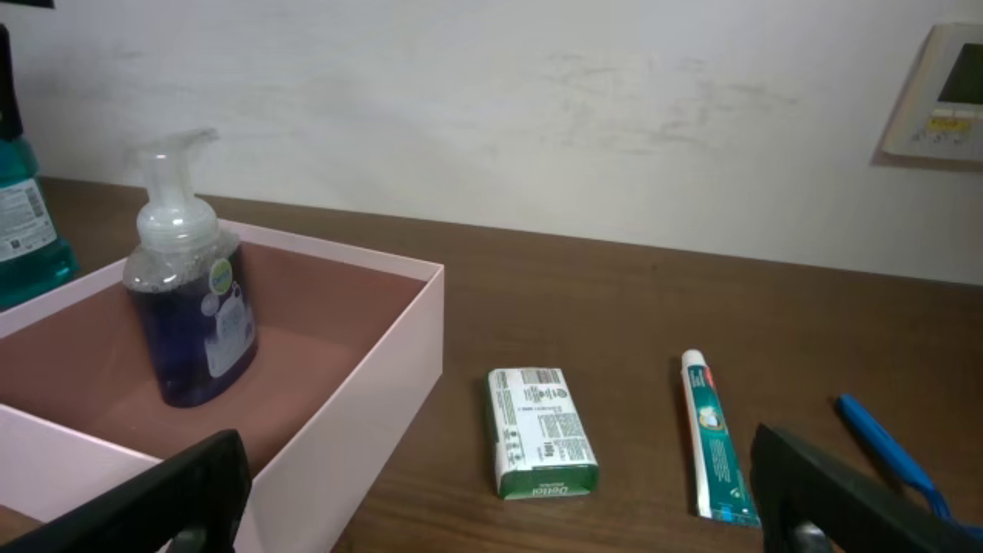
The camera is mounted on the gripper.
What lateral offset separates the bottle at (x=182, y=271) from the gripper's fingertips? Left: 18.3cm.
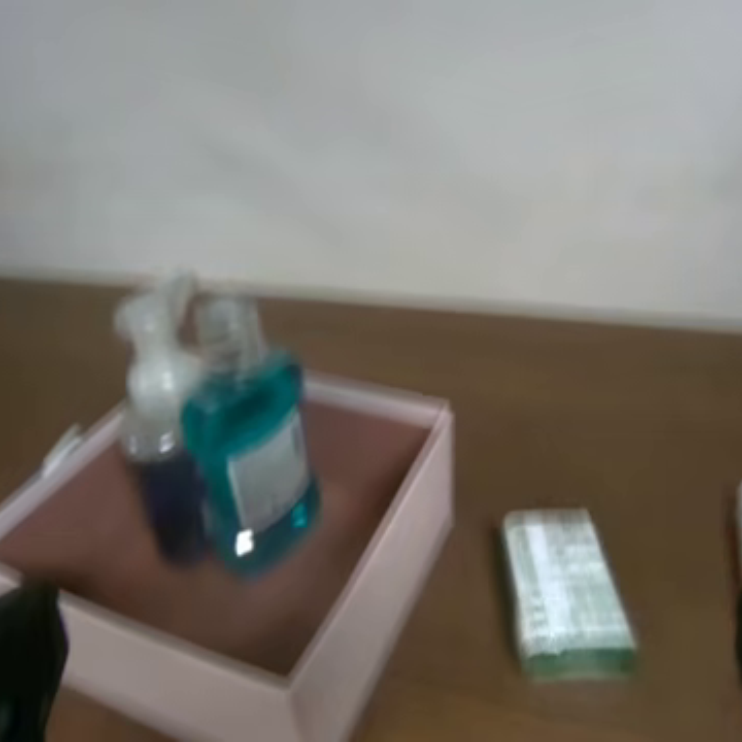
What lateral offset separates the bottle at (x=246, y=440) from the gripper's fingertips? Left: 7.6cm.
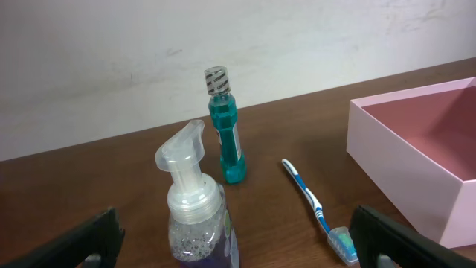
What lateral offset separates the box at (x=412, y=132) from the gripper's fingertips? Right: 29.4cm.
